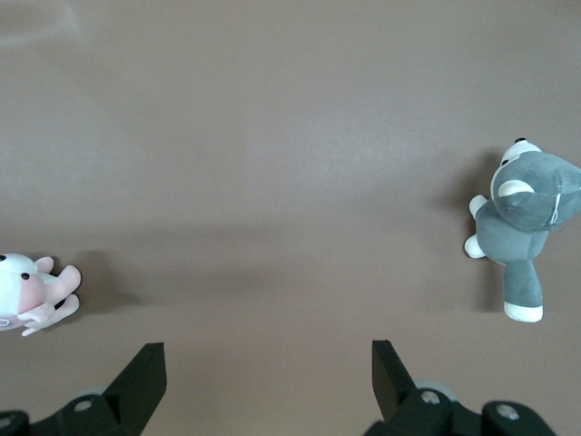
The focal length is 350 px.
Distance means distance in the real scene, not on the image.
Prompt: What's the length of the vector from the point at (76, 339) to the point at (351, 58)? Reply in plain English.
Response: roughly 72.3cm

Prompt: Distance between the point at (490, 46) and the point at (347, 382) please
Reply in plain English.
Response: Roughly 64.6cm.

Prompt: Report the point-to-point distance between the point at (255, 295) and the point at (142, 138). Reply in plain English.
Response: approx 34.7cm

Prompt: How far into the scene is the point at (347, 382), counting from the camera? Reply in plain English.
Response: About 65.9cm.

